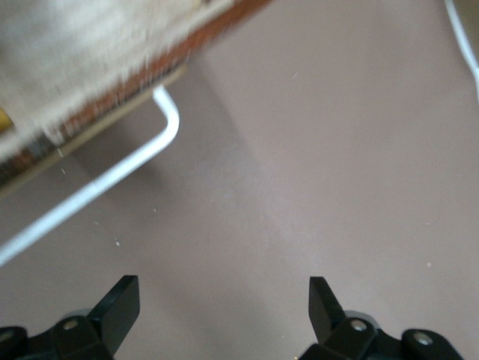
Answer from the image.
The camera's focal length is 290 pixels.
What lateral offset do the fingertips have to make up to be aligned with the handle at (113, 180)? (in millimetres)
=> 131 mm to the left.
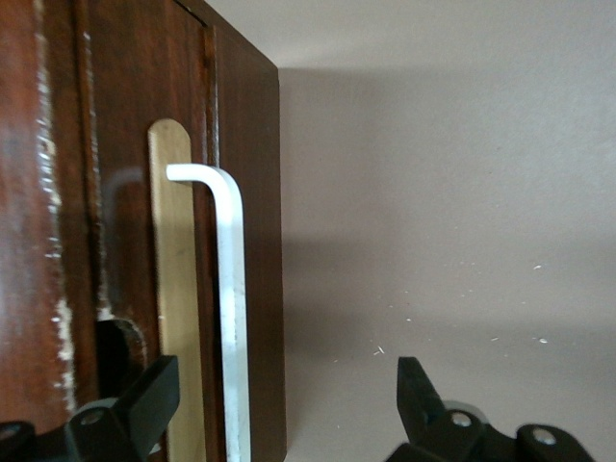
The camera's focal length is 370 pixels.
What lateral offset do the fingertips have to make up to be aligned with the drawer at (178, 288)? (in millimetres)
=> 52 mm to the left.
